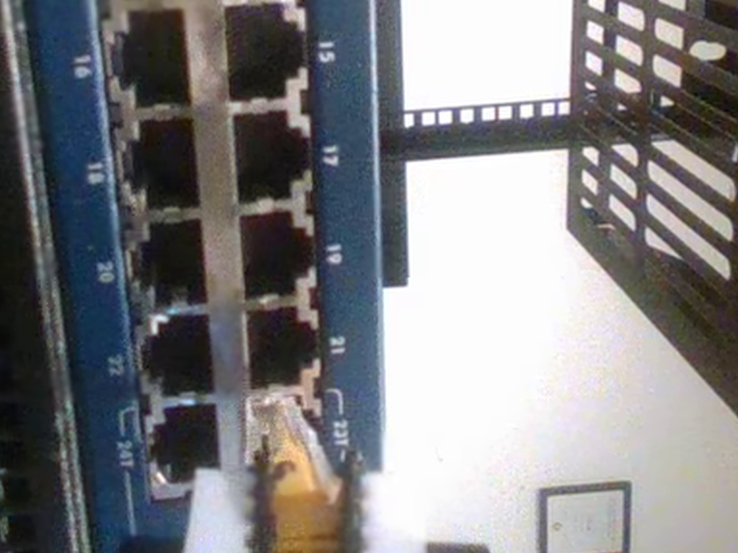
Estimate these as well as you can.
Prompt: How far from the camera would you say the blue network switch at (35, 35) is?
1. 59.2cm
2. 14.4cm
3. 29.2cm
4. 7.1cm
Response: 2. 14.4cm

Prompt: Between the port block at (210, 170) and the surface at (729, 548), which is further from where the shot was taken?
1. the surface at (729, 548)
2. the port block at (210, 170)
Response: 1. the surface at (729, 548)

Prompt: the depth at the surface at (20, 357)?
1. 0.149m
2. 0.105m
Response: 1. 0.149m

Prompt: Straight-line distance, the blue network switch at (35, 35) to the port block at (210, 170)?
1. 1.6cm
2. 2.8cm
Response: 2. 2.8cm

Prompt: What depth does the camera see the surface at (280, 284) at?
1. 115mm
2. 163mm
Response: 2. 163mm

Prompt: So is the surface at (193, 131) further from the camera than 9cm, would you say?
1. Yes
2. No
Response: 1. Yes

